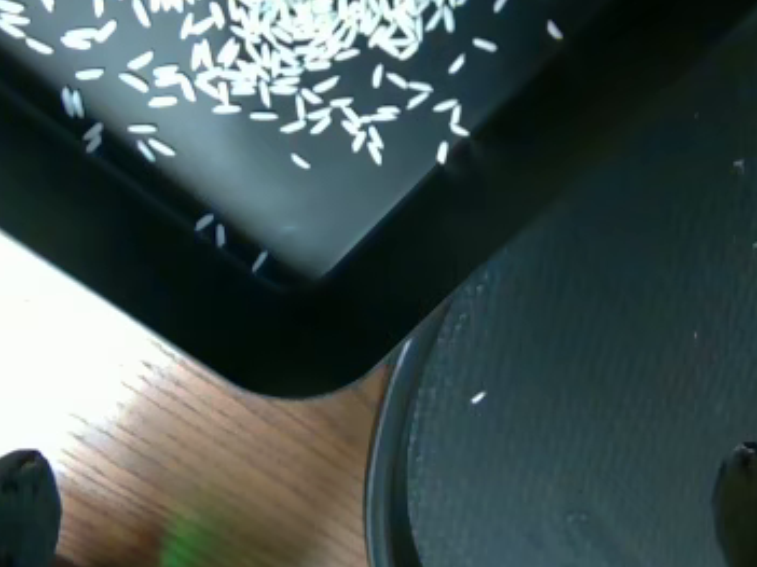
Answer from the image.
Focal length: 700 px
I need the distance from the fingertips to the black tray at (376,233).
About 10.9 cm
